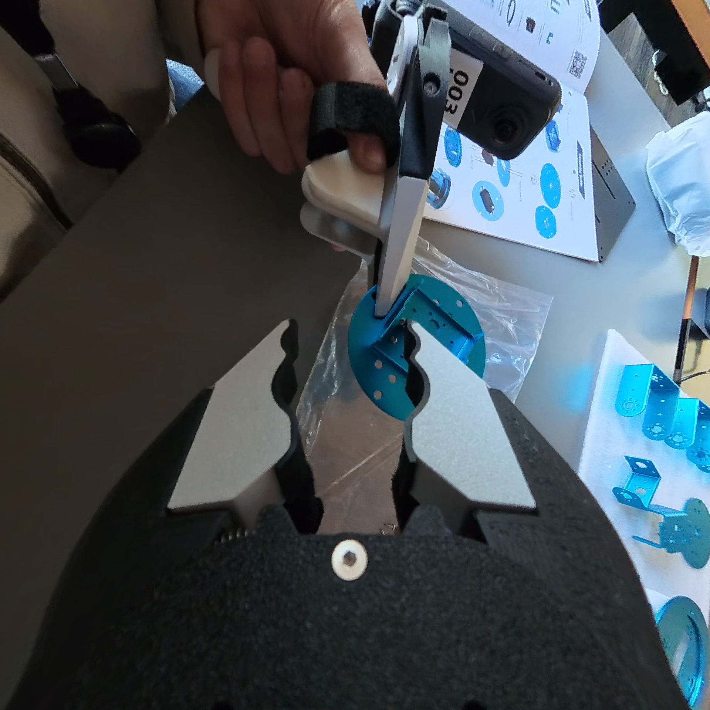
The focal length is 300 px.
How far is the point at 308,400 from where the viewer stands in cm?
19.9

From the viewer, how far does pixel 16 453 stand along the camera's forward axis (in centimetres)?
14.2

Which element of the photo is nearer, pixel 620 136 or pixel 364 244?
pixel 364 244

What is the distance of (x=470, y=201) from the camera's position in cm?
27.7

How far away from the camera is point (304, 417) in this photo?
0.646 ft

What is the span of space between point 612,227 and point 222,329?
45.9cm

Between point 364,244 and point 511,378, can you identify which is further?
point 511,378

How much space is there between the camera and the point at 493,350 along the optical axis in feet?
0.84

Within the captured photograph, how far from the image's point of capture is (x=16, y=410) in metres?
0.14

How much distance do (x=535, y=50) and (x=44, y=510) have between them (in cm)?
56.4

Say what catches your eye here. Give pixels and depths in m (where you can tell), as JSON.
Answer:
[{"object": "blue bracket", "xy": [430, 318], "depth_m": 0.159}, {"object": "white tray", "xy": [599, 453], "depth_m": 0.308}, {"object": "clear plastic bag", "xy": [499, 307]}, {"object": "instruction sheet", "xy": [538, 199], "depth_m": 0.315}, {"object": "blue metal disc", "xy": [378, 378], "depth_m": 0.150}, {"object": "grey table", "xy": [595, 292], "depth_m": 0.340}]

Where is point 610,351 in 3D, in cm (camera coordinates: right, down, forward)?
(28.6, -0.4, 33.3)

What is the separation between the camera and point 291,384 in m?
0.11

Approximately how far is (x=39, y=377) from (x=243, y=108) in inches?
6.75

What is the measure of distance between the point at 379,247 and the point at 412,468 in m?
0.13

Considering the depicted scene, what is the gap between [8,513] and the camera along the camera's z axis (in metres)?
0.14

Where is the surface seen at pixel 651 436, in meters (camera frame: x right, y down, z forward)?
(0.329, 0.090, 0.331)

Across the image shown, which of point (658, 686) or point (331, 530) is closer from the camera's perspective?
point (658, 686)
